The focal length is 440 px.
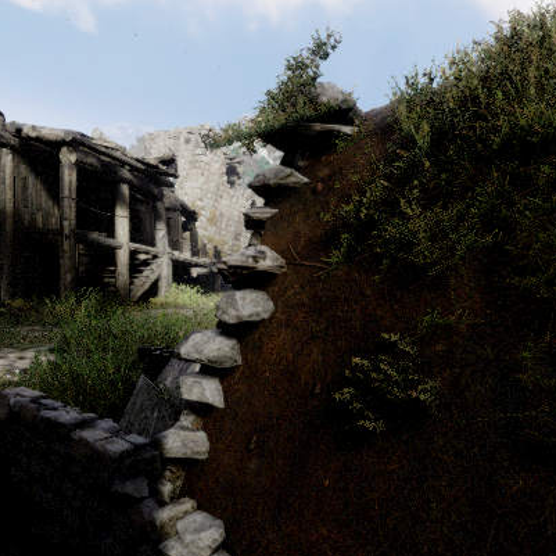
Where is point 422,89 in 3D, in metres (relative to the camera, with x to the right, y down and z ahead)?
(0.73, -0.95, 2.47)

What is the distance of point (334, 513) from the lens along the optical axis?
1.76m

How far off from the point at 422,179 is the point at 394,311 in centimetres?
63

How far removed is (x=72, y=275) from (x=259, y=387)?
36.4 feet

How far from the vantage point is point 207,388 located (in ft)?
7.99

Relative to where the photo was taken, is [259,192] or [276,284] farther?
[259,192]

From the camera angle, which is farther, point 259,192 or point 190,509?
point 259,192

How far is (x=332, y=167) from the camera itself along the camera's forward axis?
8.16ft

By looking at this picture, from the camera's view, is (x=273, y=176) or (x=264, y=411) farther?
(x=273, y=176)

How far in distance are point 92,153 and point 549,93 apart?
1459 centimetres

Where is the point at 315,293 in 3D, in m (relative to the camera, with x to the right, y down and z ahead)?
(0.19, 0.09, 2.31)

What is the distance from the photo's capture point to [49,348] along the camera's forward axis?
7476mm

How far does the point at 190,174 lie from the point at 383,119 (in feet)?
93.3

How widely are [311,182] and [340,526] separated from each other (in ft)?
5.65

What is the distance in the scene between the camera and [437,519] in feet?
4.90

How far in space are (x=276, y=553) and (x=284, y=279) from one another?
1364mm

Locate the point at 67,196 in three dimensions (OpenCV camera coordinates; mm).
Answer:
(-5704, -2147, 12010)

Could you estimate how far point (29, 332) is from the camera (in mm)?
8237

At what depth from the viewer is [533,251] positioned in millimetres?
1782

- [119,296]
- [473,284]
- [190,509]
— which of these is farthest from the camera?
[119,296]

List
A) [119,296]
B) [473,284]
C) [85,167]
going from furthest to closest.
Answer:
[119,296]
[85,167]
[473,284]

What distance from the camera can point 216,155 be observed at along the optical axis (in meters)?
30.5

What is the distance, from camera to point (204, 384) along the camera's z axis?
2.46 meters
